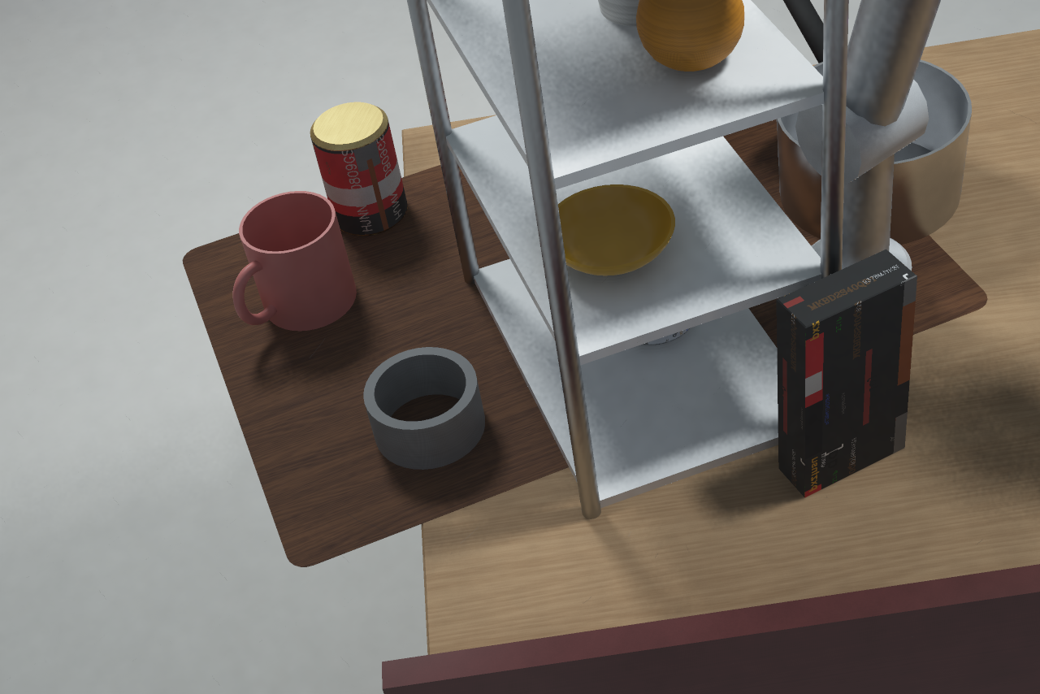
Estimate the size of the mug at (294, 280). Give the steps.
Physical size ≈ 12.6 cm
Edge pixels: (294, 191), (294, 330)
Size in pixels = 330 − 191 = 139 px
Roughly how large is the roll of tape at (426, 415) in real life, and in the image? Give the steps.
Physical size ≈ 10.4 cm
Edge pixels: (410, 349), (439, 467)
Size in pixels = √((439 − 410)² + (467 − 349)²) = 122 px
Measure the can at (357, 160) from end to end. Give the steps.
Physical size ≈ 12.6 cm
Edge pixels: (342, 104), (377, 233)
Size in pixels = √((377 − 342)² + (233 − 104)²) = 134 px
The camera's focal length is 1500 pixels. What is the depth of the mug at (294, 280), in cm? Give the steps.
Depth = focal length × physical size ÷ size in pixels = 1500 × 12.6 ÷ 139 = 136.0 cm
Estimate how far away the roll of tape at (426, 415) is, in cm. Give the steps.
Depth = focal length × physical size ÷ size in pixels = 1500 × 10.4 ÷ 122 = 127.9 cm
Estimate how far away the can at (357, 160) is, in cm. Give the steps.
Depth = focal length × physical size ÷ size in pixels = 1500 × 12.6 ÷ 134 = 141.0 cm
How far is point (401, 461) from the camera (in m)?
1.22
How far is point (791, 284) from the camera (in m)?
1.08
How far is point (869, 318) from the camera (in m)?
1.05
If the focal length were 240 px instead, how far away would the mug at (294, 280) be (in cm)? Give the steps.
Depth = focal length × physical size ÷ size in pixels = 240 × 12.6 ÷ 139 = 21.8 cm
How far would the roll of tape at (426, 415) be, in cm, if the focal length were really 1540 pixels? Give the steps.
Depth = focal length × physical size ÷ size in pixels = 1540 × 10.4 ÷ 122 = 131.3 cm
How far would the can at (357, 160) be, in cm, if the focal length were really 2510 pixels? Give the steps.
Depth = focal length × physical size ÷ size in pixels = 2510 × 12.6 ÷ 134 = 236.0 cm
